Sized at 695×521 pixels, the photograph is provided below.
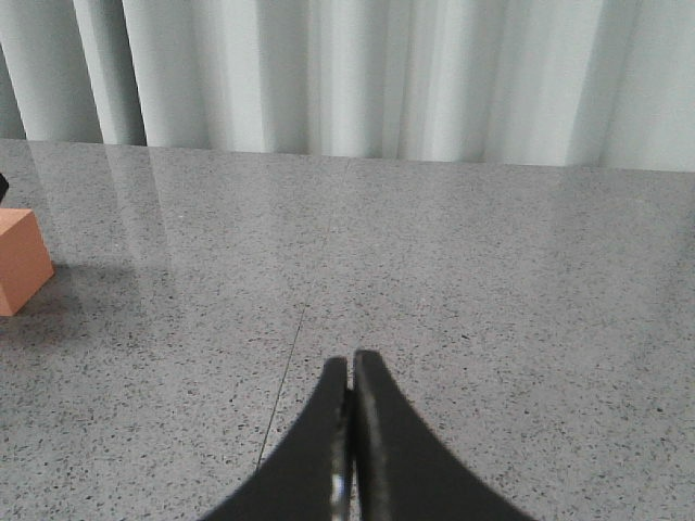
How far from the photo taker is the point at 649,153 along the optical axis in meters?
0.685

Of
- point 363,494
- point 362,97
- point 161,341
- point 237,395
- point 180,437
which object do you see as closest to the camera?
point 363,494

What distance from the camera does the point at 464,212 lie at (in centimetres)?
56.8

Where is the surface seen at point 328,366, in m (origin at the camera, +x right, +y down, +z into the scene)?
(-0.003, 0.023, 0.105)

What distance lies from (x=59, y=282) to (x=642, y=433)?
43.9cm

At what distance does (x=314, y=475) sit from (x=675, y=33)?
2.361 ft

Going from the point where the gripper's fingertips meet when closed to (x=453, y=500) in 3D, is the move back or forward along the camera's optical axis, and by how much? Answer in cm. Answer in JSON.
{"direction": "back", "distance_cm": 5.3}

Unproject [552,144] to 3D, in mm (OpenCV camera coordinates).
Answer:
(265, -131, 684)

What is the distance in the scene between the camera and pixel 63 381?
349 millimetres

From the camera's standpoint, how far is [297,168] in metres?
0.667

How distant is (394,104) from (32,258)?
453mm

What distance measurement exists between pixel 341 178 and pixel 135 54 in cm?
30.5

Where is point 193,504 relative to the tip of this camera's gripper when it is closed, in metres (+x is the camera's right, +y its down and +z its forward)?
(-0.080, 0.099, 0.160)

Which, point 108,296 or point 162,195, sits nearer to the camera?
point 108,296

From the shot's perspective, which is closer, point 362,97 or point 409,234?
point 409,234

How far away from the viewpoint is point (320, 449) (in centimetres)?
7.7

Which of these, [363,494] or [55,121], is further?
[55,121]

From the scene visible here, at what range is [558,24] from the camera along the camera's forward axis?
618mm

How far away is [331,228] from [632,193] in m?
0.354

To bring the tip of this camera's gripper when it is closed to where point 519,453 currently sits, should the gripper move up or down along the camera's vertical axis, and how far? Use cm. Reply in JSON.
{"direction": "down", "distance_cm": 8.4}

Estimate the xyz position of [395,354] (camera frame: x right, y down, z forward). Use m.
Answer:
(0.036, 0.075, 0.375)

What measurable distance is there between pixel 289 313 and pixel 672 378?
10.57 inches

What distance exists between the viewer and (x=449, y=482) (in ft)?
0.224

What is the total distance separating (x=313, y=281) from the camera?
1.478 ft

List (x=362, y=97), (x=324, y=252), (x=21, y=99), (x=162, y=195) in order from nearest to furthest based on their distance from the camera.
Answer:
(x=324, y=252) → (x=162, y=195) → (x=362, y=97) → (x=21, y=99)

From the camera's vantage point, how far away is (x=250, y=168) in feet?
2.180

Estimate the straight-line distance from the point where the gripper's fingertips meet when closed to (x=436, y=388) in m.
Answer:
0.245
